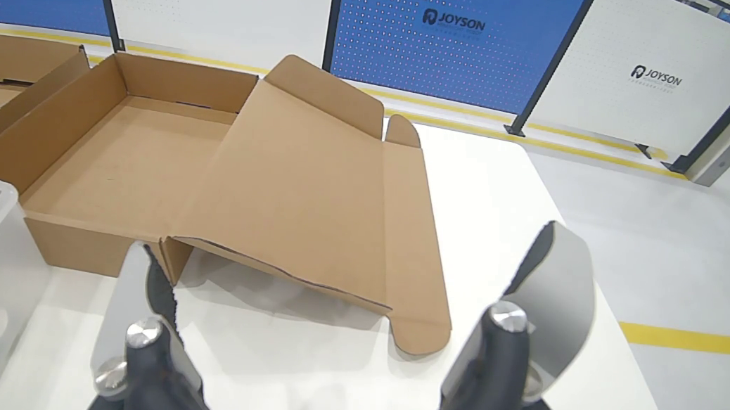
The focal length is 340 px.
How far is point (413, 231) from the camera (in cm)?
40.0
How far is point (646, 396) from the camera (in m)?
0.301
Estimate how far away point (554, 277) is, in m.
0.087
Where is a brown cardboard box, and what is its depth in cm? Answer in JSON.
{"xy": [144, 149], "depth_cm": 42.9}
